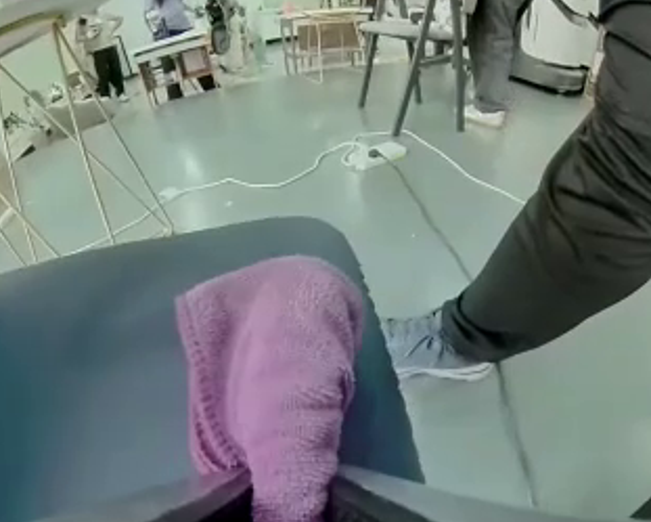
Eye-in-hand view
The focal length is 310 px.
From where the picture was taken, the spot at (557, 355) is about 24 in away.
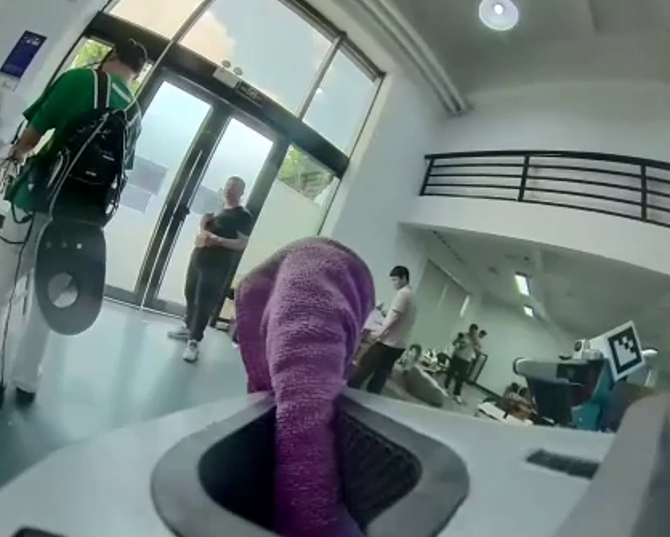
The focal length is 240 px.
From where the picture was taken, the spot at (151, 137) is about 70 in away.
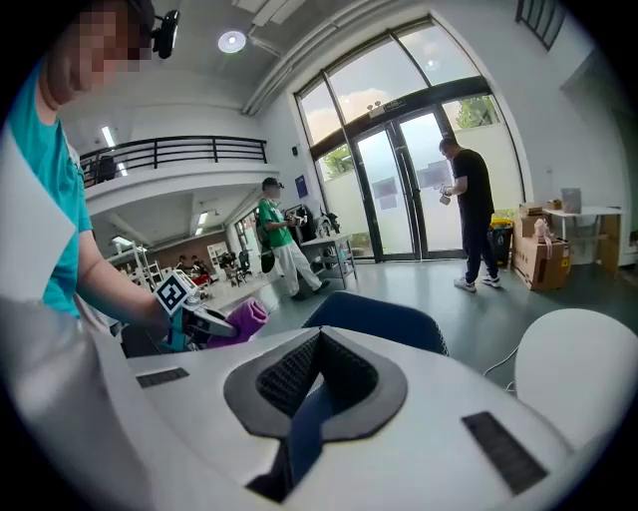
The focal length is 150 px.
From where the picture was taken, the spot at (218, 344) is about 11 in away.
